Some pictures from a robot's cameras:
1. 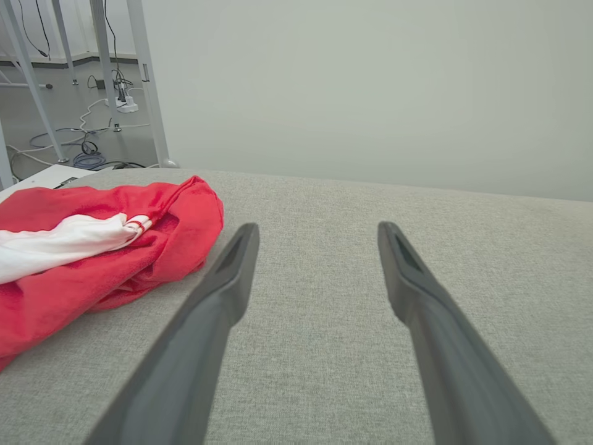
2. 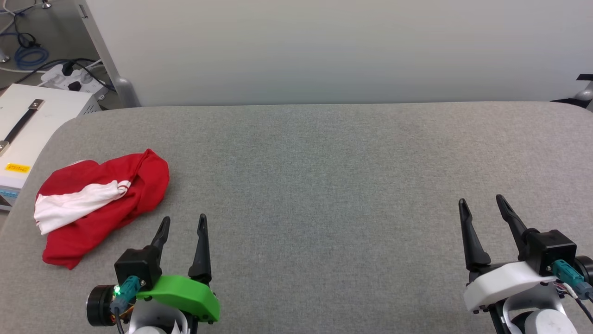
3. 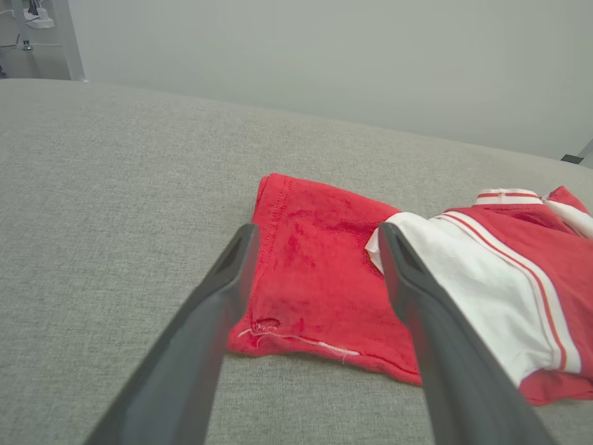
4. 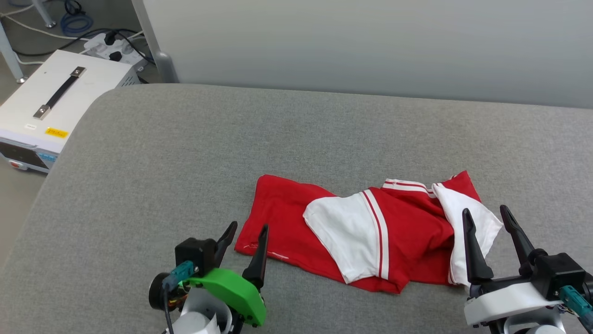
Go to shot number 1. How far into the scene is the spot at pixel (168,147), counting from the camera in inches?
27.8 in

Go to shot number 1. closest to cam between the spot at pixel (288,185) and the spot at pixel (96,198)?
the spot at pixel (96,198)

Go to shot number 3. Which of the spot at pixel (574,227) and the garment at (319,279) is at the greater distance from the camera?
the spot at pixel (574,227)

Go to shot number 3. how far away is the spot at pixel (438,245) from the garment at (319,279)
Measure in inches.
3.4 in

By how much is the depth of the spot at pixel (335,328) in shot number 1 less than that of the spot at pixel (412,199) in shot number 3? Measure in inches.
2.2 in

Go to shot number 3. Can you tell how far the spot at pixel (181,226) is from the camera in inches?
8.7 in

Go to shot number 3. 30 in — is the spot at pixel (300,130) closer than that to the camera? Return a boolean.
true

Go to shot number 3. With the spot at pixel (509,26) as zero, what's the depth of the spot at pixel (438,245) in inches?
-12.6 in

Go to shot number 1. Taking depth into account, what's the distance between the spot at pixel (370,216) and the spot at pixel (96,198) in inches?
11.1 in

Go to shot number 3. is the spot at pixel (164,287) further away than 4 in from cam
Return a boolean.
true

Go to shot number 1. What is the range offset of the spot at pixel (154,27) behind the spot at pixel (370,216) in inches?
7.3 in

